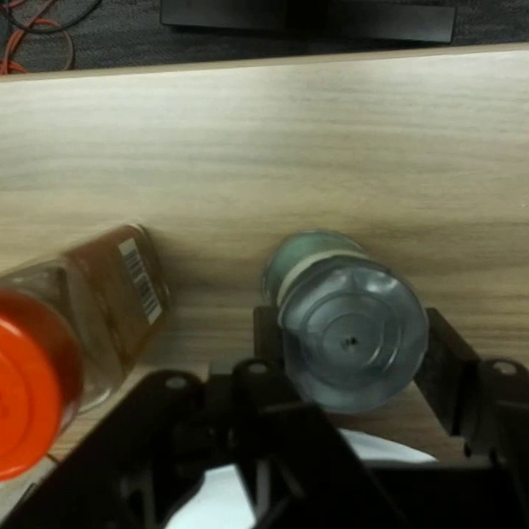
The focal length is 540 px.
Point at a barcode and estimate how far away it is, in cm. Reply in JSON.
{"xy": [128, 247], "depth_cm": 19.0}
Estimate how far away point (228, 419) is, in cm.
11.6
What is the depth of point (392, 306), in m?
0.148
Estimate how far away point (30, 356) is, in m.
0.117
